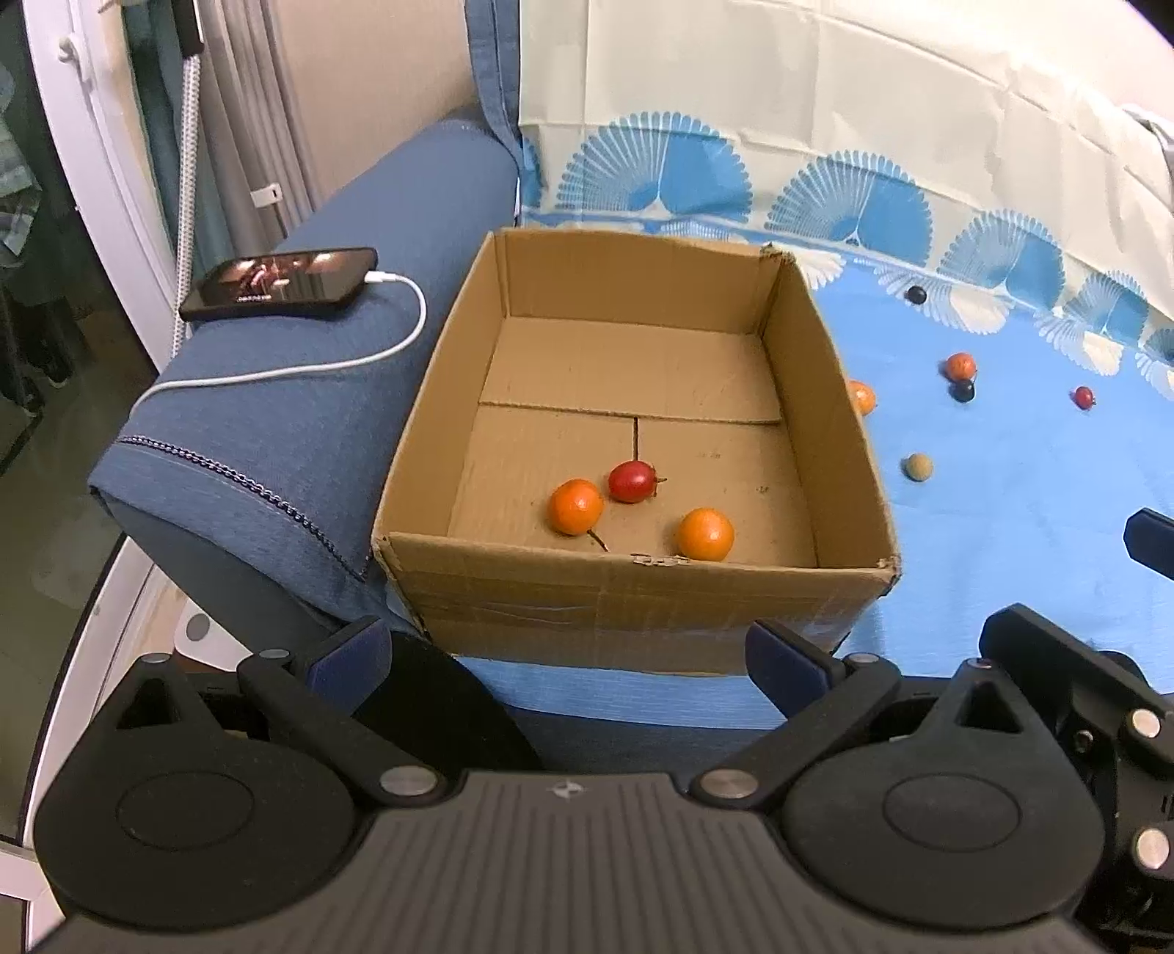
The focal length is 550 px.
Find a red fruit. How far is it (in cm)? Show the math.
Position in the image: (632, 481)
Endpoints: (608, 487), (657, 476)
Size in pixels = √((657 − 608)² + (487 − 476)²) = 50 px
Physical size ≈ 3.6 cm
Distance from the camera = focal length × physical size ÷ size in pixels = 550 × 3.6 ÷ 50 = 39.6 cm
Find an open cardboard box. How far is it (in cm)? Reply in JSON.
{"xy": [639, 580], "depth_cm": 26.6}
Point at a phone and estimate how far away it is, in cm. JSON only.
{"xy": [283, 283], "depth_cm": 34.2}
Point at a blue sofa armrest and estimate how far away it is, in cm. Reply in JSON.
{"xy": [294, 412], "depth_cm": 29.9}
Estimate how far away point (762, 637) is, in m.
0.127
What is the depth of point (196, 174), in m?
0.570
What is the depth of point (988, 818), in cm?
3.9
